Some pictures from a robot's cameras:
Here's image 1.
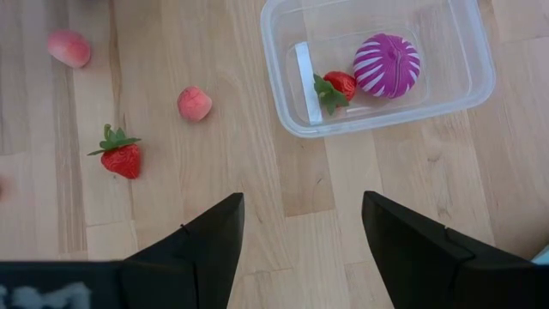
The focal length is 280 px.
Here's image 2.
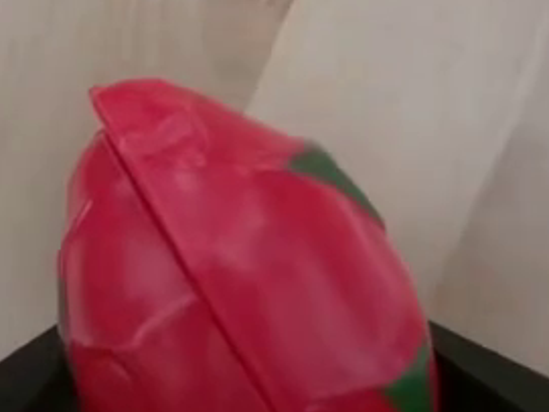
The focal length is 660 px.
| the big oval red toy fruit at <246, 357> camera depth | 7.0cm |
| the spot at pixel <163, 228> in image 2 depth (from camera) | 7.5cm |
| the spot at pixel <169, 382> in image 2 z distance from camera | 7.2cm |
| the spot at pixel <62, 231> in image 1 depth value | 26.0cm |
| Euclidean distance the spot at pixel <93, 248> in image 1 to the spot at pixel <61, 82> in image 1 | 16.6cm |
